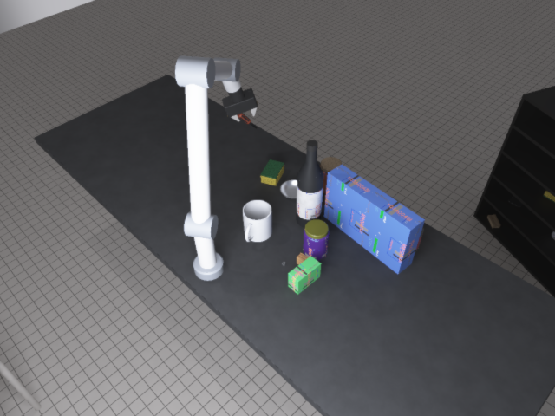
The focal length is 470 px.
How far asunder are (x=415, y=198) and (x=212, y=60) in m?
2.087

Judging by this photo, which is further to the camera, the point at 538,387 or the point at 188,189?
the point at 188,189

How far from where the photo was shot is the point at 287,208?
60.33 inches

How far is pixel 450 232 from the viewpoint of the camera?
266.9cm

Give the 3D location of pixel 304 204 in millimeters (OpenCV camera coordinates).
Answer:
(80, -9, 1401)

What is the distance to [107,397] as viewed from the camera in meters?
2.013

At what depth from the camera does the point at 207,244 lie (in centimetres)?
125.0

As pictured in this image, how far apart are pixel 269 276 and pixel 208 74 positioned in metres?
0.598

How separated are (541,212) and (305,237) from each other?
153.8 cm

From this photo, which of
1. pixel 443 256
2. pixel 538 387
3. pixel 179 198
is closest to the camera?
pixel 538 387

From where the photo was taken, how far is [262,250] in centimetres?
141.1

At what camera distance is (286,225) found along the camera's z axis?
147.9 centimetres

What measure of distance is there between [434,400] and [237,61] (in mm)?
1020

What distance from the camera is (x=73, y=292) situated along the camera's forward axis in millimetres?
2397

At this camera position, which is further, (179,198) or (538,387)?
(179,198)

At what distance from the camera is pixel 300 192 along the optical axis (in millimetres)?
1380

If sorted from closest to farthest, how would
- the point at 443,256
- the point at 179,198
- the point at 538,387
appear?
the point at 538,387
the point at 443,256
the point at 179,198

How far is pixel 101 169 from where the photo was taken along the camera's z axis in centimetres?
168.2

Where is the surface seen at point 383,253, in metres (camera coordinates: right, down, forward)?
(0.298, 0.128, 1.350)

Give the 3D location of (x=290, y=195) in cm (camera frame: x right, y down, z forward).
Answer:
(4.1, -4.2, 156.9)

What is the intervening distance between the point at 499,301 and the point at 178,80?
3.264 feet

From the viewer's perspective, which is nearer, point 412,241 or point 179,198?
point 412,241

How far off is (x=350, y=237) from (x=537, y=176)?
51.52 inches
